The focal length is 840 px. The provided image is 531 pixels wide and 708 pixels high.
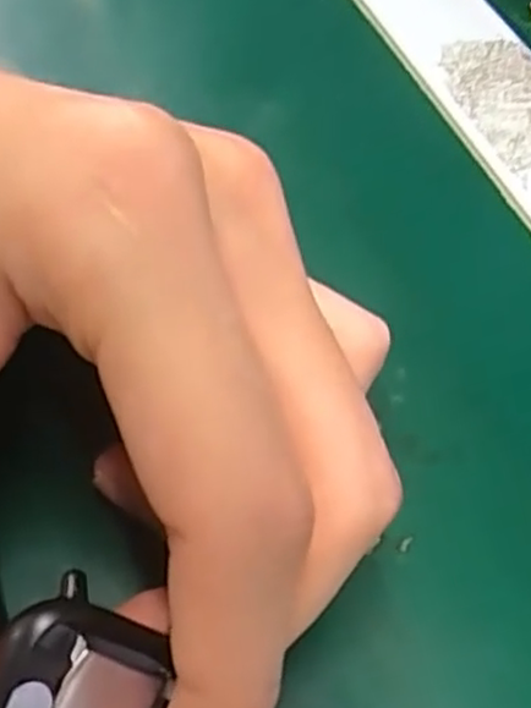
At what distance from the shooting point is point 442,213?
212 mm

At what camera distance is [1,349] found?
0.122 m

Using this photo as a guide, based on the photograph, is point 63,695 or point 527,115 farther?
point 527,115

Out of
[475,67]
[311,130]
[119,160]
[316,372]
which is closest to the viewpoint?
[119,160]

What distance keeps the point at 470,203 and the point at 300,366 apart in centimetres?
11.1

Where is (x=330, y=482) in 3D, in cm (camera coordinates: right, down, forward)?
(0.9, 1.9, 12.0)

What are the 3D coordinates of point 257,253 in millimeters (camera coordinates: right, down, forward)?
(-1, -15, 124)

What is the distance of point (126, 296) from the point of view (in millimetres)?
103

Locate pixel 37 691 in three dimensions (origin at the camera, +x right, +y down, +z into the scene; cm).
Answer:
(-3.0, 4.4, 10.6)

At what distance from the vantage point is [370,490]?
12.1cm

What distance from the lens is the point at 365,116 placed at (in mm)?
228

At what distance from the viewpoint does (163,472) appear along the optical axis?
0.103 meters

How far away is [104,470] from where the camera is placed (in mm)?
147

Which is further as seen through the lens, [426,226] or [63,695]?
[426,226]

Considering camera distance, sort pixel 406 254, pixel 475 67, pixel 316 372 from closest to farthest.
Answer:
pixel 316 372
pixel 406 254
pixel 475 67

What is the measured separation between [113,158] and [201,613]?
2.26 inches

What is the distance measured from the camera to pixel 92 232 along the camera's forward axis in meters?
0.102

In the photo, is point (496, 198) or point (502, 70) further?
point (502, 70)

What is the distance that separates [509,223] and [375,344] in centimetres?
7.2

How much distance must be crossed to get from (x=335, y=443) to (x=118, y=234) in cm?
4.4

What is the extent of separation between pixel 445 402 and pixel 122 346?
9.8 cm

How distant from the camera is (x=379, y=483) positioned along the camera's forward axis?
122 mm
